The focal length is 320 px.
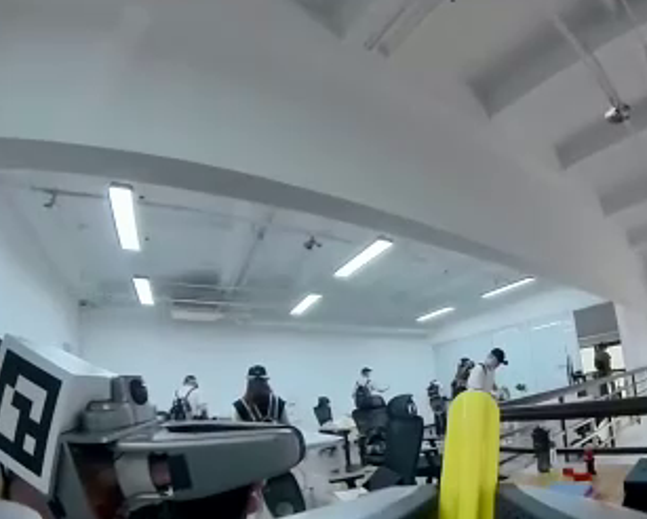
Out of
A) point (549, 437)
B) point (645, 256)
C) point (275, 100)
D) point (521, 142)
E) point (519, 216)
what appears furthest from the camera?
point (645, 256)

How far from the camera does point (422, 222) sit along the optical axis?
1.961 m

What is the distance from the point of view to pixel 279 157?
1.733 m

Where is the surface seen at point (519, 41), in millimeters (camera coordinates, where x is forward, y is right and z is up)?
(2130, 1384, 1923)

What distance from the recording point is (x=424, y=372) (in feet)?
20.776

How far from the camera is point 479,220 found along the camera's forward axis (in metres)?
2.215

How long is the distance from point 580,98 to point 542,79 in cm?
82.9

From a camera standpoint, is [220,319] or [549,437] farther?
[220,319]

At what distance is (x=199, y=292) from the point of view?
21.834 ft

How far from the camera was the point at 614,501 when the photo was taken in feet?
1.529

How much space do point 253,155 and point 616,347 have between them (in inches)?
235.18

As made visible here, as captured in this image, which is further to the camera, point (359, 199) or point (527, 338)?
point (527, 338)

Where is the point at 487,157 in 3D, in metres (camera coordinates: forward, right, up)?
(2.575, 1.370, 0.979)

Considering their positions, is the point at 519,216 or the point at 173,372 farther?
the point at 173,372

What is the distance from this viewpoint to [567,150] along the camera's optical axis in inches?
124.23

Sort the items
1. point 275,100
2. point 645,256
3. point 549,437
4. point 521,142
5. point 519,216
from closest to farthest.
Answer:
1. point 549,437
2. point 275,100
3. point 519,216
4. point 521,142
5. point 645,256

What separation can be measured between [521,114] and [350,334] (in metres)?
5.500

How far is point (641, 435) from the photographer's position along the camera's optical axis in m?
2.395

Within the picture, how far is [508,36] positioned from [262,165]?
7.247 feet

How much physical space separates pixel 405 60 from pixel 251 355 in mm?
5837

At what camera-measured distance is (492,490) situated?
77 millimetres

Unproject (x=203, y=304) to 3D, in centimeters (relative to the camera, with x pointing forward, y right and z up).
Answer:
(665.9, -239.9, -81.9)

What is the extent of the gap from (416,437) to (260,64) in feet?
7.732
